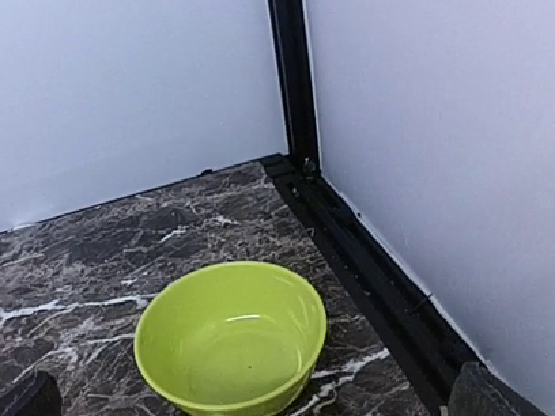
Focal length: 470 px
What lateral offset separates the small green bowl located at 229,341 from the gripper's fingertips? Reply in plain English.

Close to 1.9 cm to the left.

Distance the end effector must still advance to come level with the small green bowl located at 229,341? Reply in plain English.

15.4 cm or so.

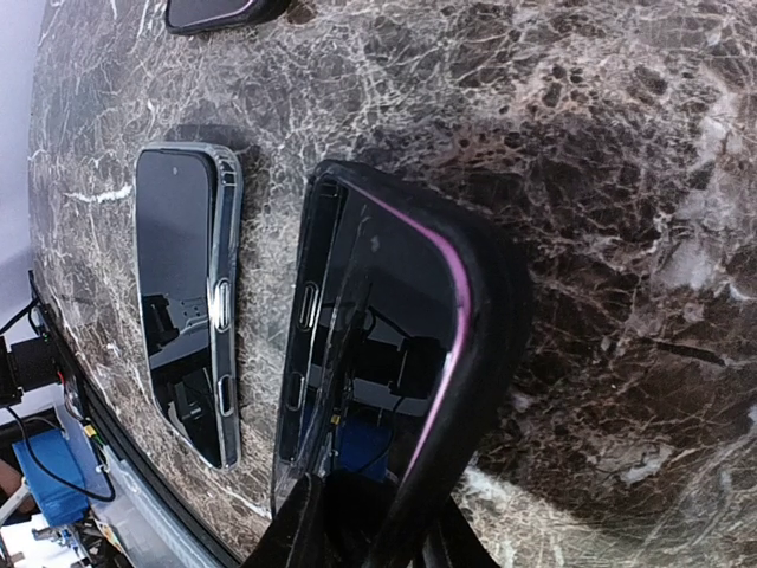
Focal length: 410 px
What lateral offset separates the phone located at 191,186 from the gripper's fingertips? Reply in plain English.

Close to 6.5 cm to the left.

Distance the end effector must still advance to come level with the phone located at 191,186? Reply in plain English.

7.5 cm or so.

